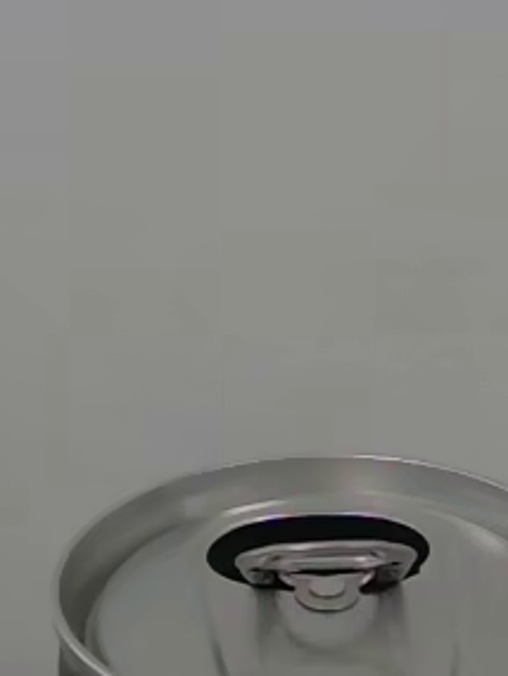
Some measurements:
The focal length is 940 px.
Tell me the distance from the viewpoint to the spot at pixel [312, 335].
23 cm.
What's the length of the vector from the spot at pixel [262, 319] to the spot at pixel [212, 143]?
4 cm.
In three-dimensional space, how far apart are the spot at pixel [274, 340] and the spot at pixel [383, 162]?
5 cm.
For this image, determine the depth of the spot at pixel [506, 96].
22 cm.
